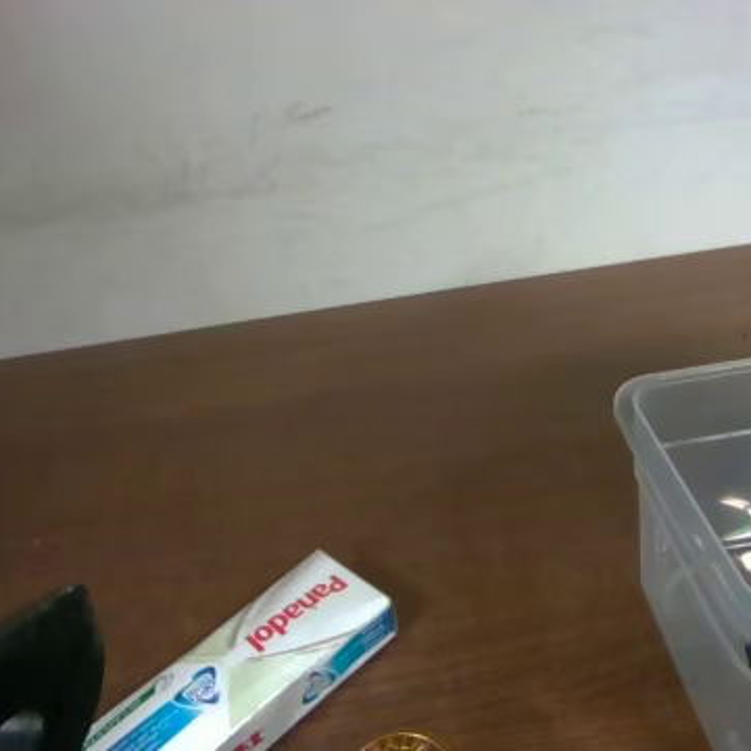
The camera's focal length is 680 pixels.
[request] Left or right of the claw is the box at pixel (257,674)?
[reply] Left!
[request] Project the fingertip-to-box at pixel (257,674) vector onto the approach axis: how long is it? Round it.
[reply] 11cm from the fingertips.
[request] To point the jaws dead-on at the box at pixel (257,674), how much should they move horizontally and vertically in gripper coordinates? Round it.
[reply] You'd move 7cm left and 14cm down.
